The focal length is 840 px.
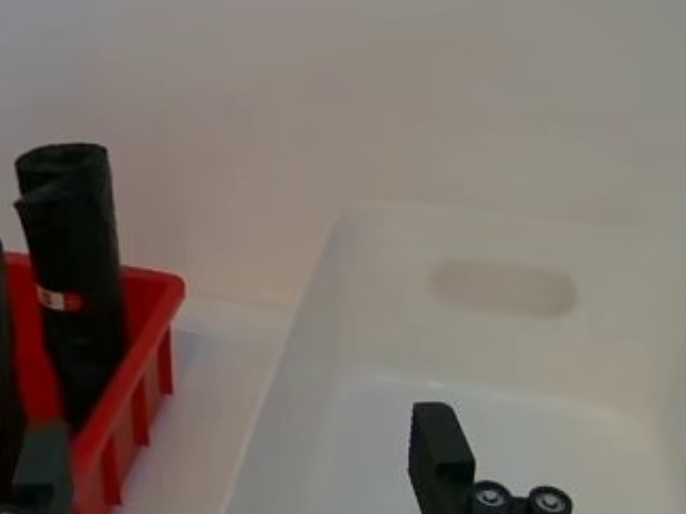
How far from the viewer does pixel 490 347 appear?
20.02 inches

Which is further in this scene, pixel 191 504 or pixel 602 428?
pixel 602 428

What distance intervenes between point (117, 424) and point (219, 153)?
22.2 cm

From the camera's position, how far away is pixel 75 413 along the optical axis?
451 mm

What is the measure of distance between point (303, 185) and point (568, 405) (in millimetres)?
207

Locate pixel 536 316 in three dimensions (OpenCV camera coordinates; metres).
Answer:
(0.108, 0.032, 0.497)

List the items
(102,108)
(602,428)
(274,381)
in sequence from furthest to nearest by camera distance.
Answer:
(102,108), (602,428), (274,381)

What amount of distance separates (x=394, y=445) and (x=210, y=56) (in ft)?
0.851

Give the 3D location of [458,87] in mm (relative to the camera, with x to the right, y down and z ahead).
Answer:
(68, -103, 510)

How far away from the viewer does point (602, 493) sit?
1.490 ft

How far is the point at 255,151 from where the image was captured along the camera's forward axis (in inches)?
21.53

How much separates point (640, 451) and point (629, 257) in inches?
4.07

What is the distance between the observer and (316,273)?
0.419m

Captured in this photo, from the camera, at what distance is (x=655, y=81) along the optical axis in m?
0.496

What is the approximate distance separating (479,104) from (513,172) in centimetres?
4.9

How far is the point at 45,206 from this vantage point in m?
0.385

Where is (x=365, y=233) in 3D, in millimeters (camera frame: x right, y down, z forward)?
(12, -14, 483)

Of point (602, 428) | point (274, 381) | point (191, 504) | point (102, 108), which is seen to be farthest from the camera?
point (102, 108)

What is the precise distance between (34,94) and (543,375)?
0.372 m

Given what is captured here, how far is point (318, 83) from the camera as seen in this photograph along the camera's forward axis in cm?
52.0

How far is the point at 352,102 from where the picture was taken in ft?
1.714

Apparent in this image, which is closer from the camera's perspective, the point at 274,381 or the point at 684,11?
the point at 274,381

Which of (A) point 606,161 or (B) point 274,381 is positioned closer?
(B) point 274,381
